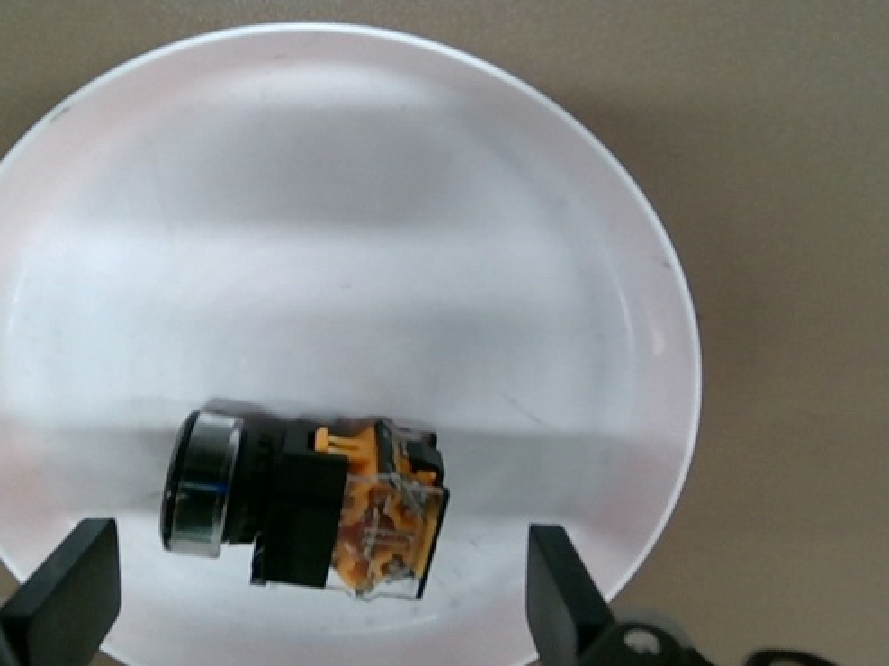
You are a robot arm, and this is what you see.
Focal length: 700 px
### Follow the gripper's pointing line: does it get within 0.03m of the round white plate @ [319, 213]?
No.

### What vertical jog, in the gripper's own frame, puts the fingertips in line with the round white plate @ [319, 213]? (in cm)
7.7cm up.

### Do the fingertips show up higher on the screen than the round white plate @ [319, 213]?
No.

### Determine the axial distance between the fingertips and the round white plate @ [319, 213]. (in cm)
Approximately 1.6cm.

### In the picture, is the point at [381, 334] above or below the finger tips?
Above.

